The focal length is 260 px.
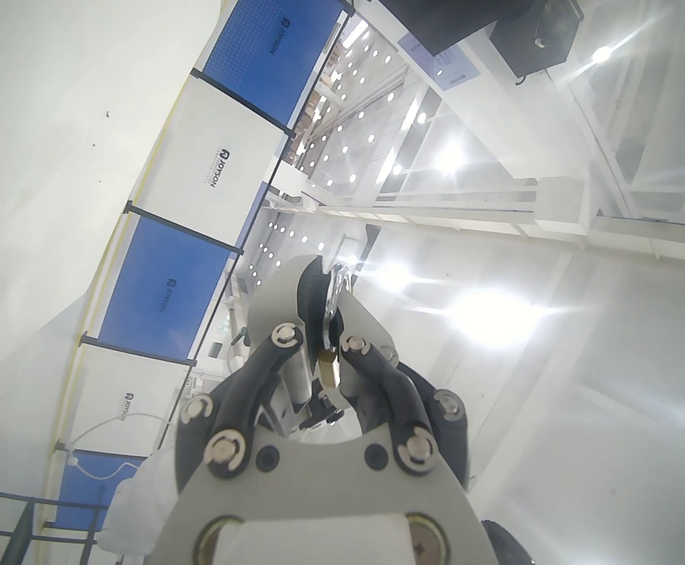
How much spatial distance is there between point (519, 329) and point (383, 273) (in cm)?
325.9

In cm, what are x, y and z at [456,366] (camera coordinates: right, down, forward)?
(257.2, 173.2, 524.3)

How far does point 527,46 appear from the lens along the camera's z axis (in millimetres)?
2013

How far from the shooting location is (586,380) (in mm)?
4024

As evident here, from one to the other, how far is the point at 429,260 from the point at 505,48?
4306mm

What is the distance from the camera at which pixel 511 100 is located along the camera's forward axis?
2.691m

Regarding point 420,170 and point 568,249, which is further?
point 420,170

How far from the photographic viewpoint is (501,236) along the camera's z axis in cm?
518.0

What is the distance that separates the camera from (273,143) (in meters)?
2.629

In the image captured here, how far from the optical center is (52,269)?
0.309m

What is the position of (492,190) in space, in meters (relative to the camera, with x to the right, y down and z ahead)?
(3.147, -1.816, 4.911)

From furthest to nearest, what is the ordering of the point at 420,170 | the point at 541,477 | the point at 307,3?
the point at 420,170, the point at 541,477, the point at 307,3

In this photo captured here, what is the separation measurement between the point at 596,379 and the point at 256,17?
678.8 cm

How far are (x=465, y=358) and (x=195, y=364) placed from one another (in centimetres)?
490.7

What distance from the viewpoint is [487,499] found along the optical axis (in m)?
4.569

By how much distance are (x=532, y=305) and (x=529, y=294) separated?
0.742ft

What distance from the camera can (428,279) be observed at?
19.672 ft

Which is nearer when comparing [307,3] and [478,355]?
[307,3]

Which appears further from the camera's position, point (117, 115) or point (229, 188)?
point (229, 188)

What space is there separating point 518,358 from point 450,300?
5.399ft

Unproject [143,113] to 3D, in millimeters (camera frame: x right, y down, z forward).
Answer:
(-281, -251, 358)

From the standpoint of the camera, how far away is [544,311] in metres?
4.558

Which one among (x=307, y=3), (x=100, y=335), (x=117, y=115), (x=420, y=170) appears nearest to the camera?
(x=117, y=115)
